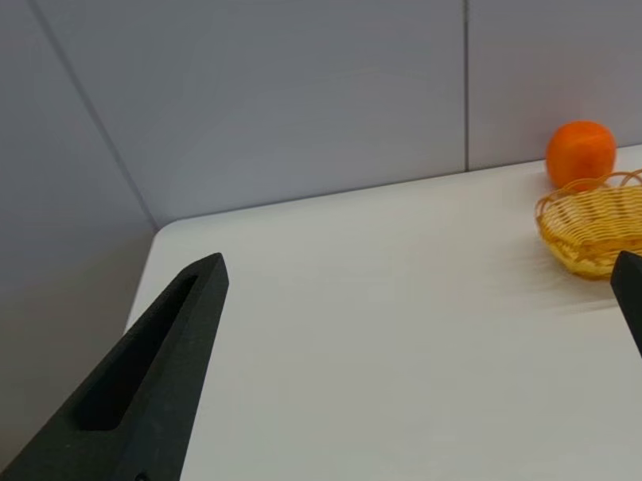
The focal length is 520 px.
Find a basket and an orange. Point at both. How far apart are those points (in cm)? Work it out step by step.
Basket: pixel (636, 219), depth ≈ 51.6 cm
Orange: pixel (581, 152), depth ≈ 54.2 cm
Gap in the image plane ≈ 8.8 cm
Depth gap = 54.2 - 51.6 = 2.6 cm
Straight-line distance = √(gap in the image plane² + depth gap²) = √(8.8² + 2.6²) = 9.2 cm
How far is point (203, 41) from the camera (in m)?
0.504
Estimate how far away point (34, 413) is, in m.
0.908
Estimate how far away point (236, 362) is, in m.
0.475
